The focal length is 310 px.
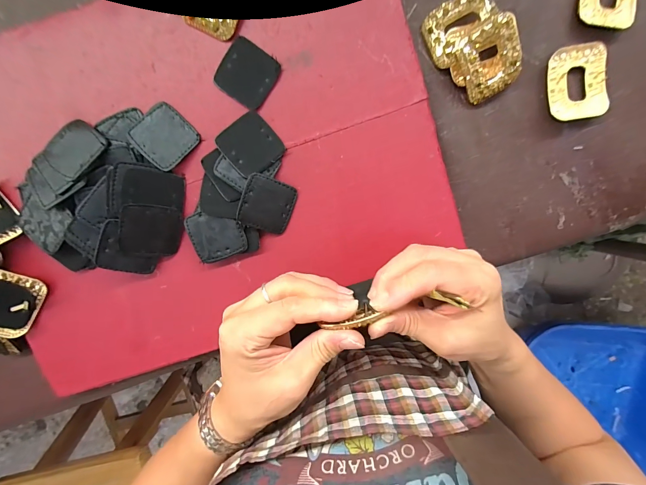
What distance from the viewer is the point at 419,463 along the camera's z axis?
19.4 centimetres

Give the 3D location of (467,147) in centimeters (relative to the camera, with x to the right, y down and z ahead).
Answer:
(12.9, -8.5, 27.3)

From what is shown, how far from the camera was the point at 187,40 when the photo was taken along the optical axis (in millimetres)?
246

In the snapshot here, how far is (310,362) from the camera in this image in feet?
0.63

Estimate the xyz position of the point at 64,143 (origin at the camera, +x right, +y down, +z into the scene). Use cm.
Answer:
(-20.7, -7.9, 24.5)

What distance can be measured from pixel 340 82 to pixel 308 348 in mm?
209

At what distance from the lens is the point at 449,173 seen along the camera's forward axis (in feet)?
0.91

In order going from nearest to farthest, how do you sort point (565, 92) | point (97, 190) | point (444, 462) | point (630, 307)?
point (444, 462)
point (97, 190)
point (565, 92)
point (630, 307)

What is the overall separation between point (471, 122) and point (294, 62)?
16.2 centimetres

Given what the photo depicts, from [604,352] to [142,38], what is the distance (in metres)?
1.42

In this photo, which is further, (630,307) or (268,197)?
(630,307)

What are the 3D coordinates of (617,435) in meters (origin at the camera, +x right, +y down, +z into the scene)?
(0.971, 0.636, 1.009)

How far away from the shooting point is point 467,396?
21.1cm

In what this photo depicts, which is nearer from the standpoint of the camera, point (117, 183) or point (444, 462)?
point (444, 462)

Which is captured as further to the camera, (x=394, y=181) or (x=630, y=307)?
(x=630, y=307)

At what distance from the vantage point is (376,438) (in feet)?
0.69

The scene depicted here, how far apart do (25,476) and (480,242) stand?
37.25 inches

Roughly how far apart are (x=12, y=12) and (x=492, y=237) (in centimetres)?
45.9

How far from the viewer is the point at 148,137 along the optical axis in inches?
9.77

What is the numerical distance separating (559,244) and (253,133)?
0.987ft

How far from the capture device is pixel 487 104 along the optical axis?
0.891 ft

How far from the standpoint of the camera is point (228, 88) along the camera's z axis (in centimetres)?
25.0

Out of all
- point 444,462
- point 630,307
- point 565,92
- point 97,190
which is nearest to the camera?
point 444,462
